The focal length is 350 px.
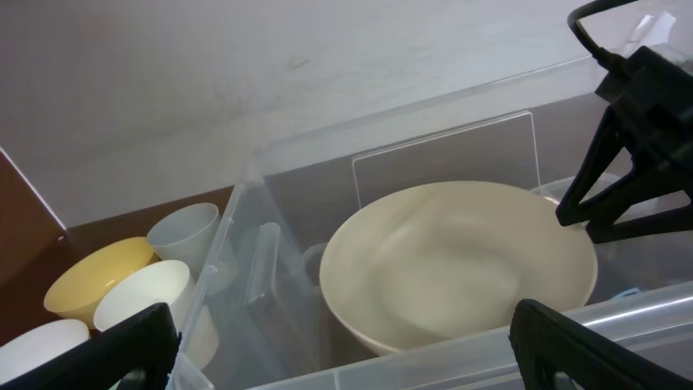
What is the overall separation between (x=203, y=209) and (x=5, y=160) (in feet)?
1.53

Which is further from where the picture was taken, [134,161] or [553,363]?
[134,161]

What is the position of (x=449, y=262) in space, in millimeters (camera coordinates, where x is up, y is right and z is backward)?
(-58, 88, -303)

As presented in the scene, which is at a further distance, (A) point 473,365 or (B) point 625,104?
(B) point 625,104

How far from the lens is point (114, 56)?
53.6 cm

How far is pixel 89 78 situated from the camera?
0.55 metres

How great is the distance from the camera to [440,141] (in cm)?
36.0

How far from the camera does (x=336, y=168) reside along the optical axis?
1.190 ft

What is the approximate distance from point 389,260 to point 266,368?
0.14m

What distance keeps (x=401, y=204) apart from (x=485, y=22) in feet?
1.23

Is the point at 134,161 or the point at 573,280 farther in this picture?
the point at 134,161

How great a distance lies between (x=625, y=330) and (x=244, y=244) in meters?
0.22

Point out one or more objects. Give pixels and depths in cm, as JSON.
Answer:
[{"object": "bowl", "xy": [455, 260], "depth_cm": 30.4}]

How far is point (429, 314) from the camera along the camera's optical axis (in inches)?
10.52

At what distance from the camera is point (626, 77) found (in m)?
0.20

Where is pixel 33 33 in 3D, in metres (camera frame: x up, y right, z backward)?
(0.242, -0.468, -0.518)

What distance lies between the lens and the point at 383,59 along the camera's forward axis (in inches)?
21.92

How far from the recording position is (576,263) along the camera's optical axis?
0.23 m
